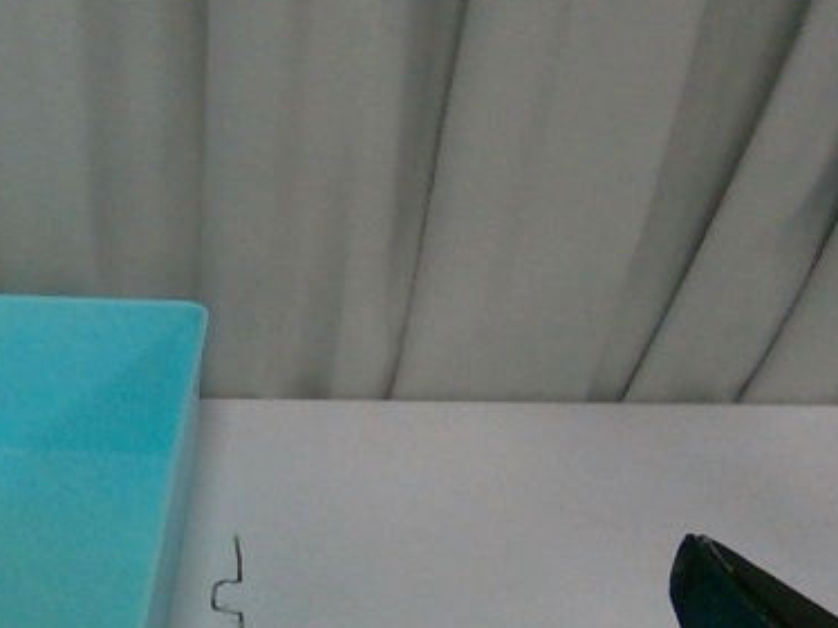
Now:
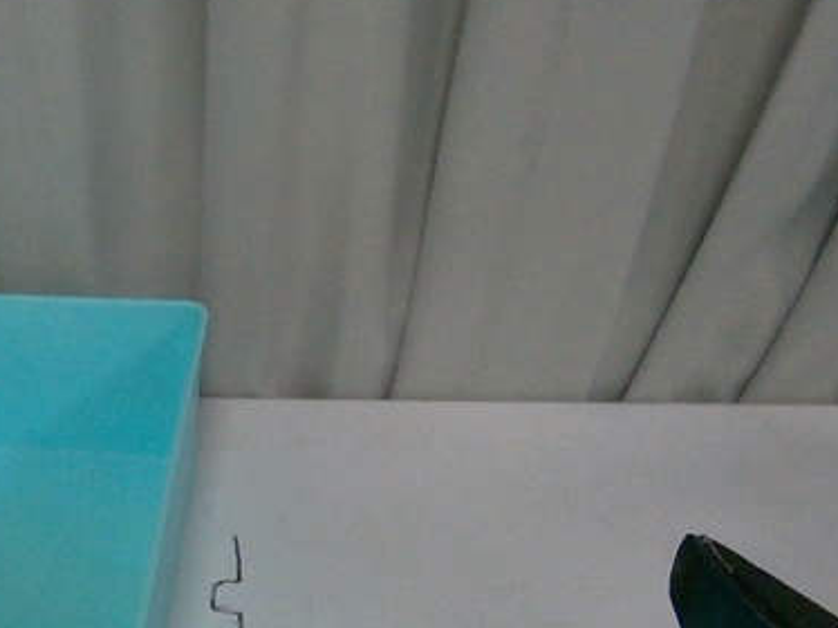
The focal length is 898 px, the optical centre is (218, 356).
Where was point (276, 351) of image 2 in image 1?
[277, 351]
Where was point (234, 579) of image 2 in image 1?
[234, 579]
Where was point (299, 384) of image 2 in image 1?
[299, 385]
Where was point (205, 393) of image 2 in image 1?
[205, 394]
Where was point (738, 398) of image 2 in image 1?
[738, 398]
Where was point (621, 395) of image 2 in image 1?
[622, 396]
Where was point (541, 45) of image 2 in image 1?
[541, 46]
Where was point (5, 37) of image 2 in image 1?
[6, 37]
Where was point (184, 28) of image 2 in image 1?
[185, 28]
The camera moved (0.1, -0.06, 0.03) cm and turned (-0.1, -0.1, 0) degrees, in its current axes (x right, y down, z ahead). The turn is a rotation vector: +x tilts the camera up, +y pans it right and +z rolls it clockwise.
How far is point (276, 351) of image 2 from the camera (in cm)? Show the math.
In image 1: (277, 351)
Lens distortion: small
Without the rotation = (277, 351) rotated by (0.1, 0.1, 0) degrees = (279, 349)
Parallax in x = 279 - 276 = 3 px, too small to triangulate
Estimated depth ≈ 57.0 cm
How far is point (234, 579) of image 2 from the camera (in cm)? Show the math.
In image 1: (234, 579)
Lens distortion: small
Without the rotation = (234, 579) rotated by (0.1, 0.1, 0) degrees = (236, 577)
Parallax in x = 236 - 234 = 2 px, too small to triangulate
Estimated depth ≈ 45.2 cm
